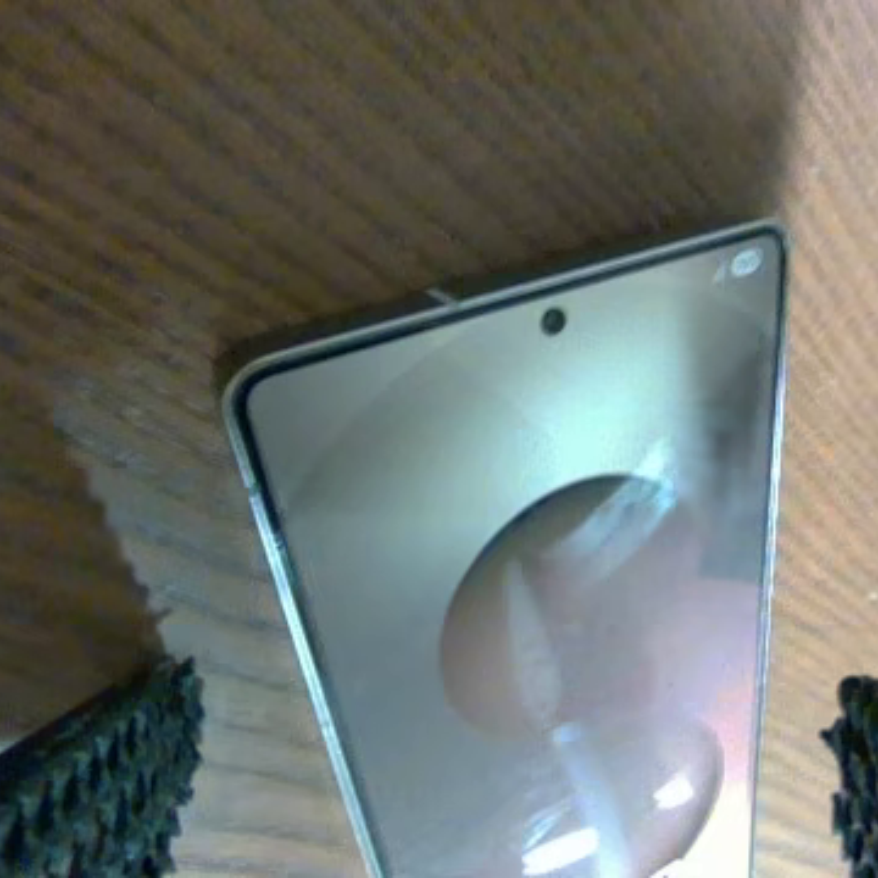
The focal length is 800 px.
How far ahead of your fingertips is the phone located at (508, 447), counting only the way the gripper faces (centimeters)? Reply in plain English.
Along where the gripper points, the separation between its tips and the phone located at (508, 447) is 1.9 cm.
Within 4 cm, is the end effector aimed at the phone located at (508, 447)? (yes/no)
yes
